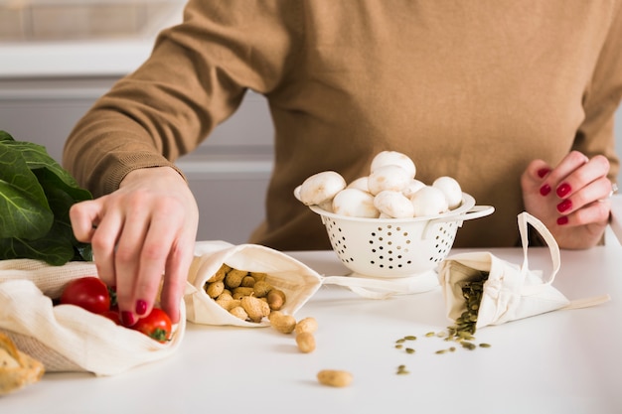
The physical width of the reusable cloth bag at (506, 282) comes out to 0.11 metres.
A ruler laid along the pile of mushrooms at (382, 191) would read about 0.18 metres.
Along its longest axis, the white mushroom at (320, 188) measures 0.05 metres.
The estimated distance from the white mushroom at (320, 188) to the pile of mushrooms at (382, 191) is 0.07 metres.
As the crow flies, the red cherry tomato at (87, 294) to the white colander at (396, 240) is 0.34 metres.
